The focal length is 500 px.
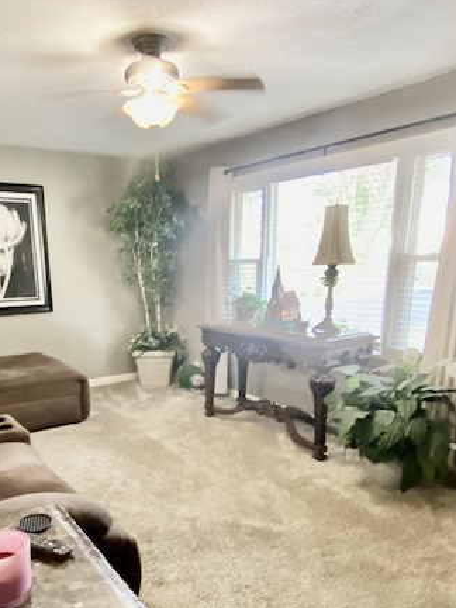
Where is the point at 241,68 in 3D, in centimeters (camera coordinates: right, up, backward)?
(4, 122, -297)

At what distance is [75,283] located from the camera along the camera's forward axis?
497cm

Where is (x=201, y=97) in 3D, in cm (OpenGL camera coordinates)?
(-20, 127, -348)

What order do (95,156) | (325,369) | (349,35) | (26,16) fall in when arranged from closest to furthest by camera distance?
(26,16)
(349,35)
(325,369)
(95,156)

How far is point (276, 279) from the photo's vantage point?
4.02 m

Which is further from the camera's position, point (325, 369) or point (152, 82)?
point (325, 369)

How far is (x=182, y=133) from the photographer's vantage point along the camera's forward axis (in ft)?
14.3

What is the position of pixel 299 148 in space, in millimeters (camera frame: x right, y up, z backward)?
(480, 1096, -4080)

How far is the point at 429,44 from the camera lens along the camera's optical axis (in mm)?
2850

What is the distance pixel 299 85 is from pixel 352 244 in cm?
109

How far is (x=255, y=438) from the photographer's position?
3.66 metres

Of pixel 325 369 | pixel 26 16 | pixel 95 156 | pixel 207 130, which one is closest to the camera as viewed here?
pixel 26 16

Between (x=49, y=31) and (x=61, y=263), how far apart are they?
2.80 m

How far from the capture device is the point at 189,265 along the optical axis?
5.09m

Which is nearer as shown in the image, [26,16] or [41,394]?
[26,16]

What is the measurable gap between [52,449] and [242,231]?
8.29 ft

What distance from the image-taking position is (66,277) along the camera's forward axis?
16.1 ft

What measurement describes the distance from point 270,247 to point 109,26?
7.85 feet

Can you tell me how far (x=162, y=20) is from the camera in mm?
2326

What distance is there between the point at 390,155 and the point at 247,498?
91.9 inches

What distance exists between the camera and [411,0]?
2351mm

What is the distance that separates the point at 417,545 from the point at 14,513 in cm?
189

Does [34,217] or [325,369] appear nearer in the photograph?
[325,369]
